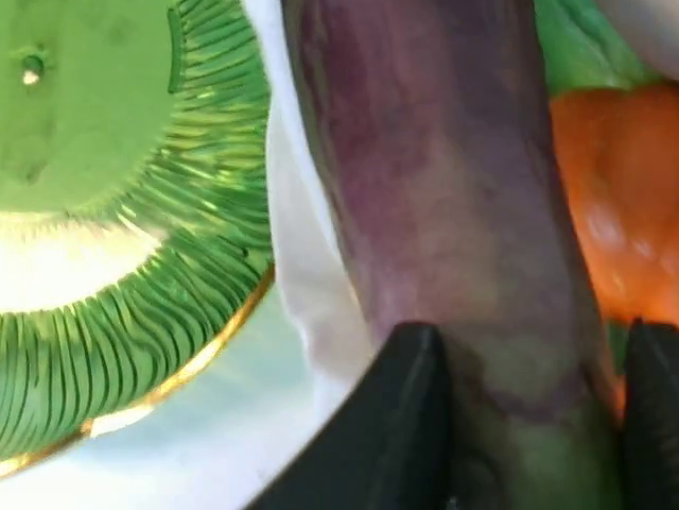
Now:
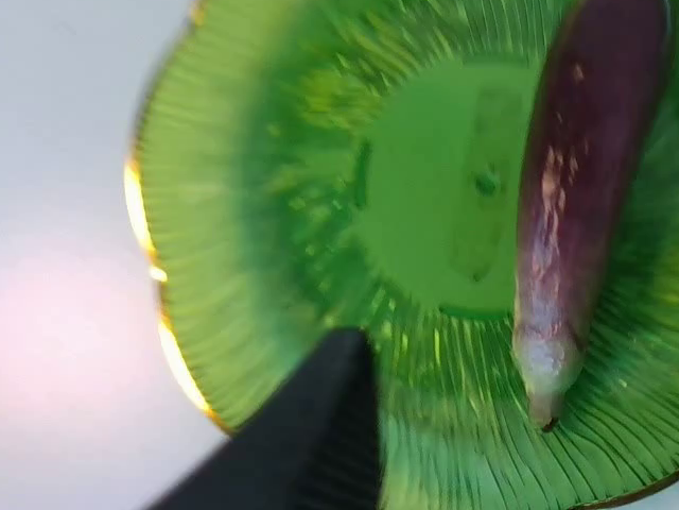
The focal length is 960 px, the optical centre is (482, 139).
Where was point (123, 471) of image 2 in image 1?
out of view
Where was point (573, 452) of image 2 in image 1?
[140, 373]
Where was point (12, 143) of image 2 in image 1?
out of view
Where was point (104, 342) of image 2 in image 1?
out of view
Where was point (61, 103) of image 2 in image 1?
out of view
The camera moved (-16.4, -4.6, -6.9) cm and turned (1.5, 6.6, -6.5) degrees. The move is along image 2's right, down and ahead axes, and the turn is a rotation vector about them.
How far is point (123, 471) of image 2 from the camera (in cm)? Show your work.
Match in image 1: out of view, so can't triangulate
Estimated depth ≈ 32.9 cm
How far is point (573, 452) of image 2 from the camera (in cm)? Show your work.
Match in image 1: (140, 373)
Lens distortion: small
With the camera's turn undone = (140, 373) rotated by (-1.5, -6.6, 6.5) degrees = (-21, 363)
Disparity in x = -21 − 573 = -594 px
Pixels from centre = -21 − 482 = -503 px
Depth = (focal length × move right − pixels from centre × move ahead) / disparity = (960 × (-16.4) − (-503) × (-6.9)) / (-594) = (-15744 − 3470.7) / (-594) = -19214.7 / (-594) = 32.3 cm
